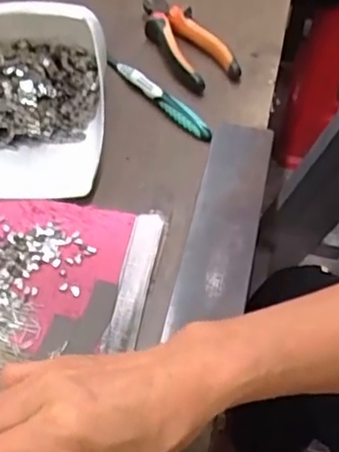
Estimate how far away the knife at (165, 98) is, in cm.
57.0
